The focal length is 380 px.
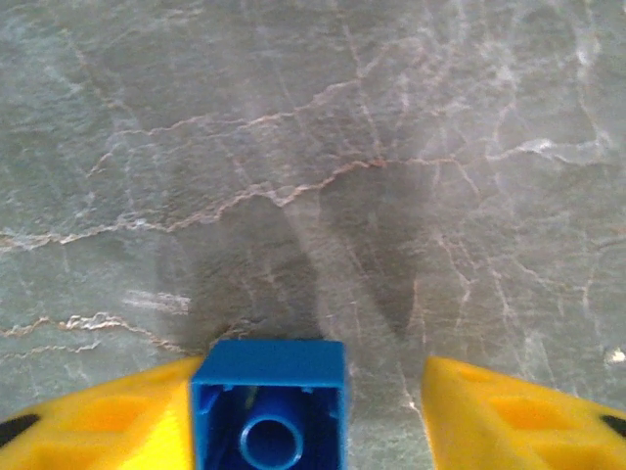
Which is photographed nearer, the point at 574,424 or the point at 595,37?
the point at 574,424

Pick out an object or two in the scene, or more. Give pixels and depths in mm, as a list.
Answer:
- blue lego (269, 393): 85 mm

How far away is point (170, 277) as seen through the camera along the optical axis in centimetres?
9.9

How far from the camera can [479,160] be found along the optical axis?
0.089 m

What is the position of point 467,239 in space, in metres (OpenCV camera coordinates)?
(0.036, 0.002, 0.092)

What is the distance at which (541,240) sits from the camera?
0.298 feet

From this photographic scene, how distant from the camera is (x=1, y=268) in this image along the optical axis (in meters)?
0.101

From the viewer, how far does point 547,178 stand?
8.9 centimetres

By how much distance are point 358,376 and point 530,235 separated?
55 mm

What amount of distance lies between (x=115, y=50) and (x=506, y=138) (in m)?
0.095

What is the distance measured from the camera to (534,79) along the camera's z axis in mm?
86

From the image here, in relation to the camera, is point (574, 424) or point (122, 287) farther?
point (122, 287)

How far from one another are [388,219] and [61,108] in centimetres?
8.6

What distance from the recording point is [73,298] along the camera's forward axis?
0.101 m

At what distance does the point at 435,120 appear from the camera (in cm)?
8.8

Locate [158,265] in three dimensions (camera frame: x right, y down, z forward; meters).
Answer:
(-0.041, 0.009, 0.098)

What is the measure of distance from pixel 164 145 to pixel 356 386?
0.078 m
